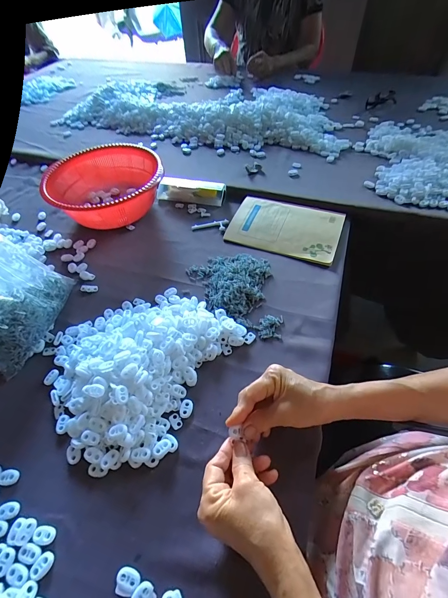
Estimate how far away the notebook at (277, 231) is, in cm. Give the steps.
Edges: (234, 214), (339, 240)
Actual size ≈ 21.2 cm
Size in pixels = √((339 - 234)² + (240 - 214)²) = 108 px
Focal length ≈ 290 px
Distance = focal length · actual size / size in pixels = 290 · 21.2 / 108 = 56.9 cm
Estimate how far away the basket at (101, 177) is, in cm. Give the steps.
Edges: (39, 185), (159, 185)
Actual size ≈ 25.4 cm
Size in pixels = 159 - 39 = 120 px
Distance = focal length · actual size / size in pixels = 290 · 25.4 / 120 = 61.4 cm
